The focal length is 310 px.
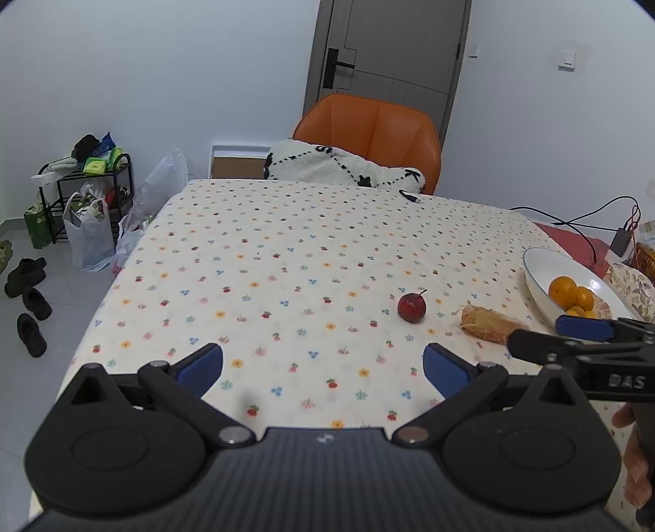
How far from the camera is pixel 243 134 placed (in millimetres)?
1529

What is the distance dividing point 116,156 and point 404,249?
1.681 metres

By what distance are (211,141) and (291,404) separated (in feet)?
5.521

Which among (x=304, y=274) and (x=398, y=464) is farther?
(x=304, y=274)

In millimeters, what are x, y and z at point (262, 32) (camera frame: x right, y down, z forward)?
(-327, -1264, 1202)

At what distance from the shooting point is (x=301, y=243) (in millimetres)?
346

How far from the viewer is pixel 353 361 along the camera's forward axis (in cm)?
21.7

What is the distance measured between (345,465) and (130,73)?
1930 mm

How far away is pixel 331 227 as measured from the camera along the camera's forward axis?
0.388 m

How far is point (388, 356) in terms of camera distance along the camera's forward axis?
0.226 m

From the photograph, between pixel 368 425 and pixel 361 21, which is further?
pixel 361 21

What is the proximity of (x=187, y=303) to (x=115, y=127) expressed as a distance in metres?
1.777

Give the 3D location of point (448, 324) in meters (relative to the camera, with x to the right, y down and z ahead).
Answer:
(0.115, 0.048, 0.265)

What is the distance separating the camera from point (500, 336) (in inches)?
9.45

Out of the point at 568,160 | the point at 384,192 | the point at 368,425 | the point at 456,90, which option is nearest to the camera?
the point at 368,425

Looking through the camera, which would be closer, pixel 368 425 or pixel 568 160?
pixel 368 425

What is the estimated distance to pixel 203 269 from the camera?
278mm

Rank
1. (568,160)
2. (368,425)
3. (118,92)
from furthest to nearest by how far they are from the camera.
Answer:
1. (118,92)
2. (568,160)
3. (368,425)

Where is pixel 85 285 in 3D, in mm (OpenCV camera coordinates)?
(-1255, 61, 1233)

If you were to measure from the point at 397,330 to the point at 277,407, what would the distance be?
12.3 centimetres

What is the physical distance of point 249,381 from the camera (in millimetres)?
190

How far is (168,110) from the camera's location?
1.351m

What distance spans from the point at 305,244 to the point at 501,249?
31.3cm
